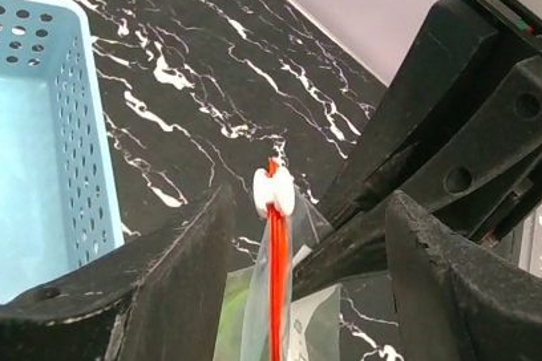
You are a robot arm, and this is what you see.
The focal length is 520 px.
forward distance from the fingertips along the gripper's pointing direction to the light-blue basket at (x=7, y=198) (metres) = 0.11
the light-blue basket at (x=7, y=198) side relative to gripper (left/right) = left
